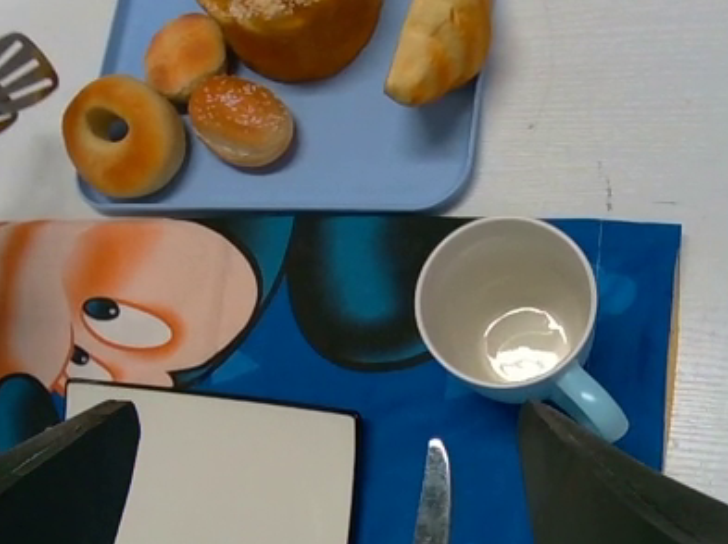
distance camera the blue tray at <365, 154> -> 19.2 inches.
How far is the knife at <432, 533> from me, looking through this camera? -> 16.2 inches.
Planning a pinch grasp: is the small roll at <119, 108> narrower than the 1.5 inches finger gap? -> No.
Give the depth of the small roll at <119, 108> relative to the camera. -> 20.0 inches.
